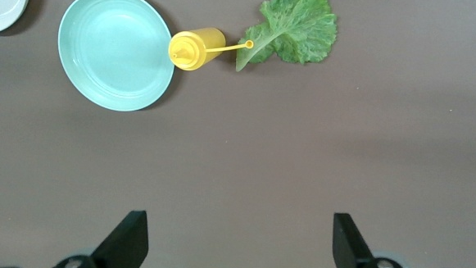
Prompt: depth from camera for the green lettuce leaf
Tell me briefly.
Response: Roughly 19.1 inches from the viewpoint.

Prompt: need to line up on the green lettuce leaf, how much each way
Tell me briefly.
Response: Go 2.6 inches to the right and 5.2 inches up.

